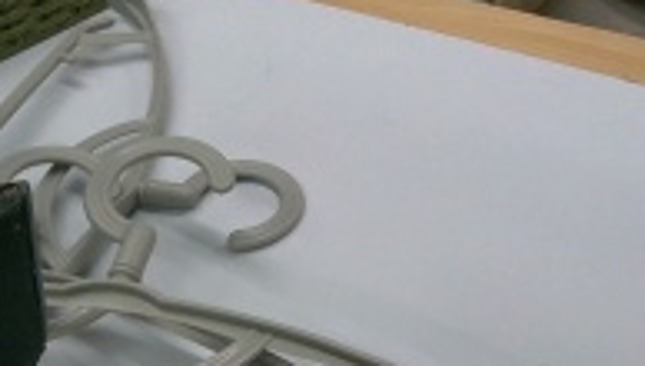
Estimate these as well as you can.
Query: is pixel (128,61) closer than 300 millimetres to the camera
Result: No.
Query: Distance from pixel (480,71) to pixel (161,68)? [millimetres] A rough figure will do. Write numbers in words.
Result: One hundred ninety-nine millimetres.
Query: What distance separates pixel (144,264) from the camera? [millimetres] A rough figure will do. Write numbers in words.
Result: Three hundred thirty-two millimetres.
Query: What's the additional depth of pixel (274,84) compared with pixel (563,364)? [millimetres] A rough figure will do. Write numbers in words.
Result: One hundred seventy-three millimetres.
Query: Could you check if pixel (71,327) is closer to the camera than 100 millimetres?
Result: No.
